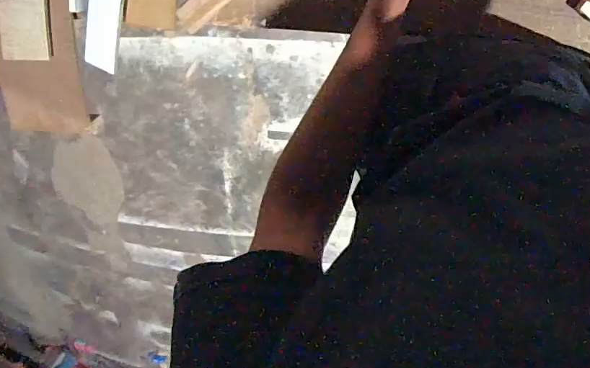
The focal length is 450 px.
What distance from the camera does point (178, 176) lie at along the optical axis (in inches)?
62.68

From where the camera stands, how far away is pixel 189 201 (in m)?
1.626

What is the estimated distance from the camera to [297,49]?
131.7 centimetres

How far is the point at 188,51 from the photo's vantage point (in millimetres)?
1302

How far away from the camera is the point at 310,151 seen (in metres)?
0.379
